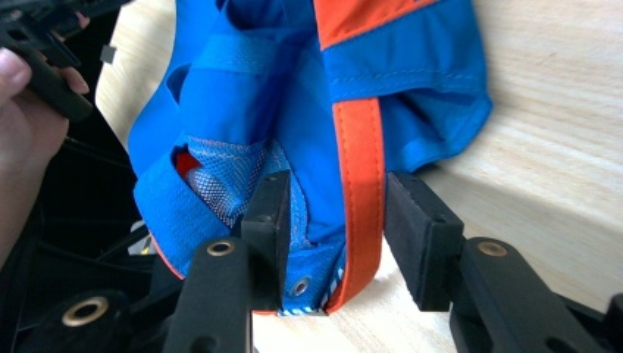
The spot at pixel column 403, row 71 lies at a distance from the orange strap seen at column 360, row 183 of about 40 mm.
The real-world distance between the spot at pixel column 240, row 59 and the spot at pixel column 381, row 216 is approximately 93 mm.
The range from the camera to the spot at pixel column 38, row 284 is 374 mm.
The orange strap seen at column 360, row 183 appears at a camera distance of 89 mm.
The spot at pixel column 381, row 216 appears at a camera distance of 92 mm.
The camera sees the spot at pixel column 240, row 59 at a depth of 138 mm.
Of the spot at pixel column 425, row 94 and the spot at pixel column 318, row 118, the shallower in depth is the spot at pixel column 425, row 94.
